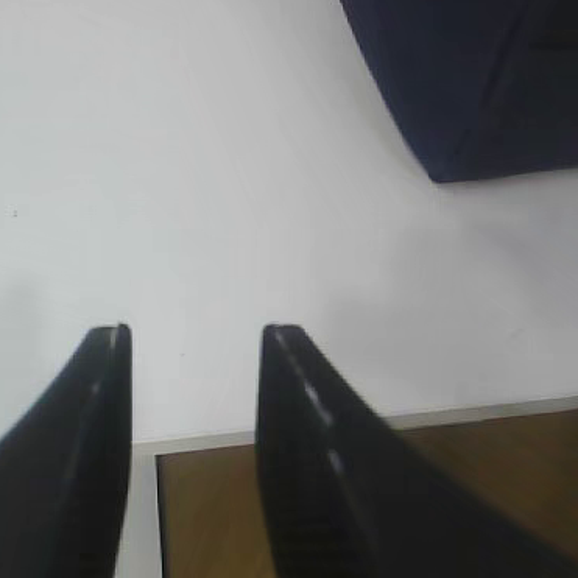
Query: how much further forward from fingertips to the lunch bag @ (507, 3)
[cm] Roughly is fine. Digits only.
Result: 21
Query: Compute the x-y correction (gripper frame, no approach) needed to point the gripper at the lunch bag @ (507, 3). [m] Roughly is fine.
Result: right: 0.13 and up: 0.03
